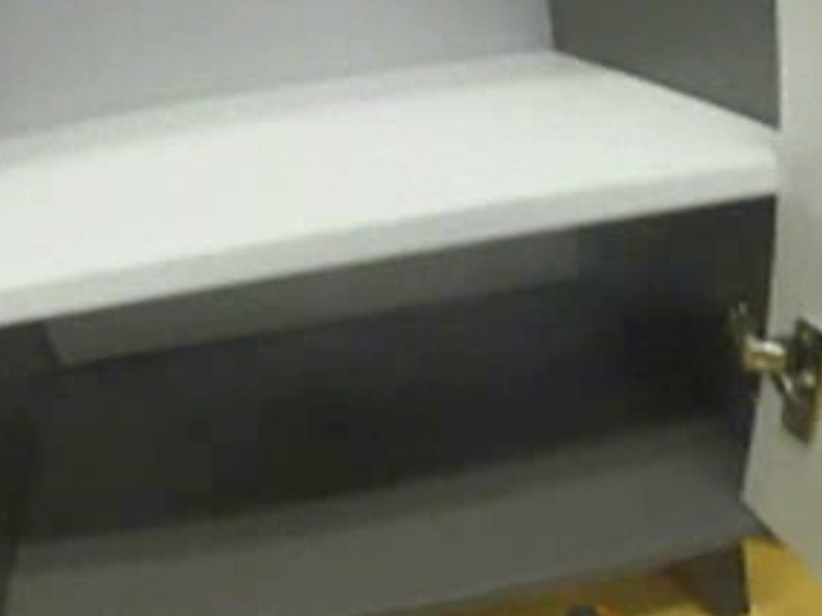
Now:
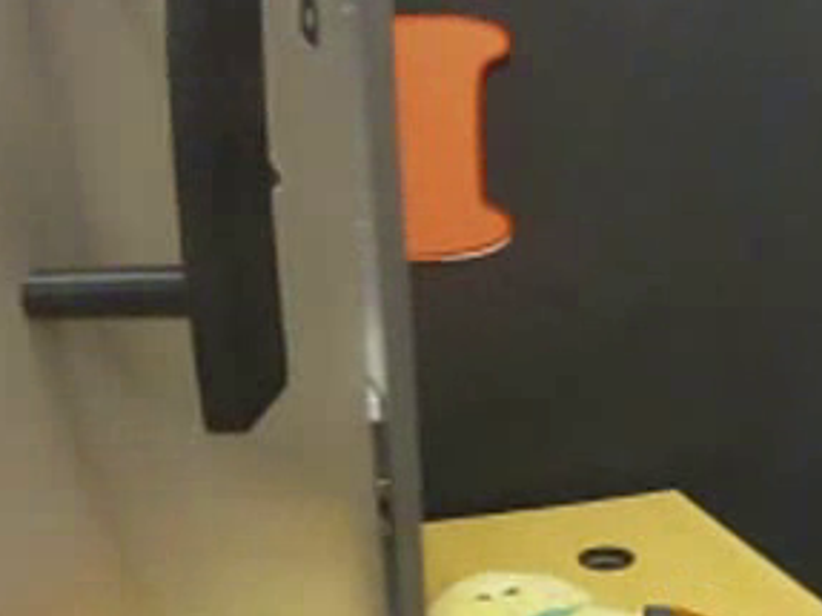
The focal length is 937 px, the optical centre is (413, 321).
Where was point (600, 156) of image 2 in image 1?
out of view
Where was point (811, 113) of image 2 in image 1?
out of view
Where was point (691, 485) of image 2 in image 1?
out of view
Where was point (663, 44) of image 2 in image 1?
out of view
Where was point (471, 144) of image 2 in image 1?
out of view
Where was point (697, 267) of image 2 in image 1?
out of view
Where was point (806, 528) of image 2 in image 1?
out of view
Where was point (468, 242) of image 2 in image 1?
out of view
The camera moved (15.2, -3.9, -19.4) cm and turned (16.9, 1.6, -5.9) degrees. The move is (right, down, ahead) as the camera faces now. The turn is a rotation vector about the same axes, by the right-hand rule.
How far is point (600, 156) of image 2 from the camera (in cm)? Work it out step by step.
Match in image 1: out of view, so can't triangulate
Depth ≈ 104.6 cm
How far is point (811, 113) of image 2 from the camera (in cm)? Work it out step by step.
Match in image 1: out of view, so can't triangulate
Depth ≈ 106.4 cm
